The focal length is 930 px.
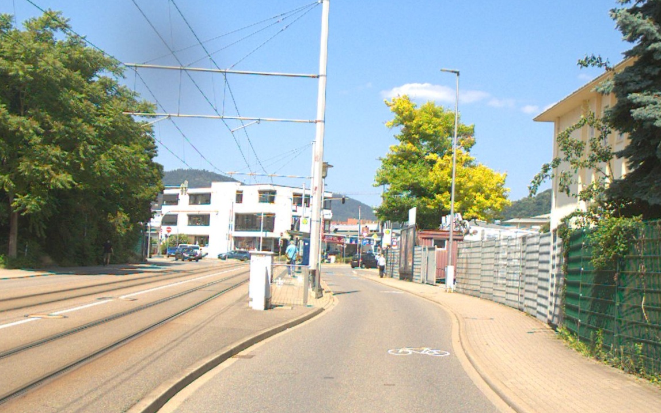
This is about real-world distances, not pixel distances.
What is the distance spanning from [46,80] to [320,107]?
1633 cm

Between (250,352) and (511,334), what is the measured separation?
19.0ft

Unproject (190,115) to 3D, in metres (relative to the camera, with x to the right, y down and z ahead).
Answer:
(-4.97, -3.06, 33.17)

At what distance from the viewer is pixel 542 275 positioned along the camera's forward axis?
75.2ft

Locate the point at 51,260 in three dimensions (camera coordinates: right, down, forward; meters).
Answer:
(-15.43, 2.86, 51.41)

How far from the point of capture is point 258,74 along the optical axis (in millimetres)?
33169

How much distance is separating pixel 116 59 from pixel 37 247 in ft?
33.0

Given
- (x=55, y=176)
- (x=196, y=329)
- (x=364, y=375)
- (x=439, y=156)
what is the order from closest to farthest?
1. (x=364, y=375)
2. (x=196, y=329)
3. (x=55, y=176)
4. (x=439, y=156)

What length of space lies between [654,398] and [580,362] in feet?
10.8

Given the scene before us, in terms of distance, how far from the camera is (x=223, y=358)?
12.9 meters

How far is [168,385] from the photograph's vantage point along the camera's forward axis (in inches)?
379

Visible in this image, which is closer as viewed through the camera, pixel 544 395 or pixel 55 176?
pixel 544 395

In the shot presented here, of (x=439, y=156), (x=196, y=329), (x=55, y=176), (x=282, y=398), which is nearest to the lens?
(x=282, y=398)

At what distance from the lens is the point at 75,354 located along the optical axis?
11.6 metres

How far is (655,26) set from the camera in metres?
14.9

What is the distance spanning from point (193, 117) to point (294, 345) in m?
18.9

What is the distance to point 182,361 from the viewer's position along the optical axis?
38.4 ft

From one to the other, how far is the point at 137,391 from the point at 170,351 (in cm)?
368

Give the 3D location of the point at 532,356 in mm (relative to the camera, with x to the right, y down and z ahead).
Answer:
(2959, 2099, 13520)

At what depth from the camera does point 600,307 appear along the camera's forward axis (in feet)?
45.1

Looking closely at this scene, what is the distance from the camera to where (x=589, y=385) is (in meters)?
10.7

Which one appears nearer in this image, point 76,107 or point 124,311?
point 124,311

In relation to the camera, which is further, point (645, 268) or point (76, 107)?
point (76, 107)
